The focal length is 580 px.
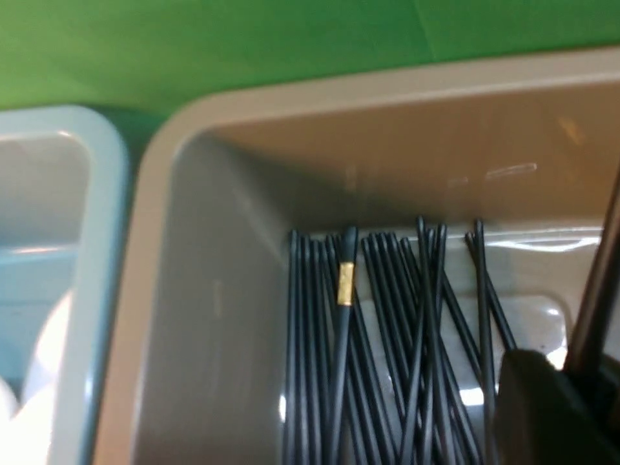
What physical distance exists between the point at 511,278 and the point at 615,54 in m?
0.108

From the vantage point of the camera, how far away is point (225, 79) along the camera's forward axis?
0.218 metres

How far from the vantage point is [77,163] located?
25.5cm

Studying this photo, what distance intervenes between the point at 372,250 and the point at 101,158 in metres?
0.124

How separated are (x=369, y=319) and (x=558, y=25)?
0.482ft

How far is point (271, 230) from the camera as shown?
11.04 inches

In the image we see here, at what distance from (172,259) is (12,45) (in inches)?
3.66

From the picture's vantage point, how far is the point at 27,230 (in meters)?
0.325

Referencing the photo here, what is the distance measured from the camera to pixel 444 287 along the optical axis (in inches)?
10.29

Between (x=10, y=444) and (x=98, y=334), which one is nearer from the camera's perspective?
(x=98, y=334)

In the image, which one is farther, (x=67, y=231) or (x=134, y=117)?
(x=67, y=231)

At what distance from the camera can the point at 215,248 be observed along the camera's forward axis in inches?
9.61

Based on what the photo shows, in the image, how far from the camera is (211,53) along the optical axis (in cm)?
20.6

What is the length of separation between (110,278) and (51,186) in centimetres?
8.6

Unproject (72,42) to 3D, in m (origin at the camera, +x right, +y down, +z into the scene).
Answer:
(-0.082, -0.066, 0.210)

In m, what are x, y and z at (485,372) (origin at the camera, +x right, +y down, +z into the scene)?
(0.074, 0.059, 0.243)

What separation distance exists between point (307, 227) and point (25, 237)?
0.534ft

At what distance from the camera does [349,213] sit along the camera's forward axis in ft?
0.882

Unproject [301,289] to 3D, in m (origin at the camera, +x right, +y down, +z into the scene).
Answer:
(-0.004, 0.027, 0.282)

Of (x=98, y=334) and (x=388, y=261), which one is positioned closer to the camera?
(x=98, y=334)

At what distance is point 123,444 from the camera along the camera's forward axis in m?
0.196
